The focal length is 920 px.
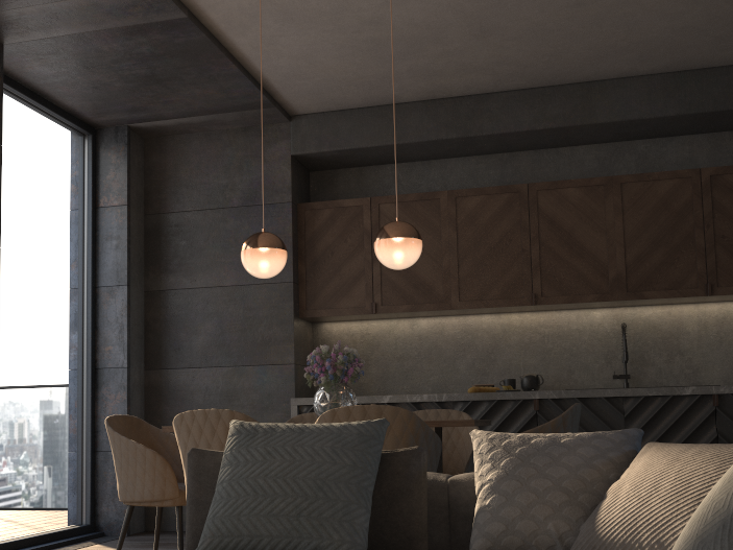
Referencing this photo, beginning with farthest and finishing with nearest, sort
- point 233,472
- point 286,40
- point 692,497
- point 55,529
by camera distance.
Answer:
point 55,529
point 286,40
point 233,472
point 692,497

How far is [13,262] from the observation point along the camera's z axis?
5.78 m

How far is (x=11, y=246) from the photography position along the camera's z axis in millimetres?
5787

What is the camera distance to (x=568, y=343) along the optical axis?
670cm

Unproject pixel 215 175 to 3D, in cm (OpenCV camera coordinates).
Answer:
(-115, -75, 699)

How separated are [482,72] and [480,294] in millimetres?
1510

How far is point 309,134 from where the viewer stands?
687 centimetres

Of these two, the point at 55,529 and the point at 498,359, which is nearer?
the point at 55,529

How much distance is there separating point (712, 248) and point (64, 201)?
14.6 feet

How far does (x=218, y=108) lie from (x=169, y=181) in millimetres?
827

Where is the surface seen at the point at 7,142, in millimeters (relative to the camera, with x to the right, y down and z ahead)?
(-2290, -845, 5834)

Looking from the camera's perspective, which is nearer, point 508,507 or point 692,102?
point 508,507

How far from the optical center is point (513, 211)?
21.6ft

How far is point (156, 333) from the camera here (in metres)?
6.90

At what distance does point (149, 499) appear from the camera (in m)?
4.40

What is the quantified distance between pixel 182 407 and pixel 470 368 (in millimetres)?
2158

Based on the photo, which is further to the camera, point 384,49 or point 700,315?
point 700,315

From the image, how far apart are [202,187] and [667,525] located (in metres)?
5.31

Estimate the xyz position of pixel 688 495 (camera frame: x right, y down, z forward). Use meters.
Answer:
(0.79, 0.54, 2.26)

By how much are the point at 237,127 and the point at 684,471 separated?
5243mm

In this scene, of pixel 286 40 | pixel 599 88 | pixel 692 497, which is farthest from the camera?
pixel 599 88

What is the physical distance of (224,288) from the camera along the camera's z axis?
6.84m

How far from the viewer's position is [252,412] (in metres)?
6.64
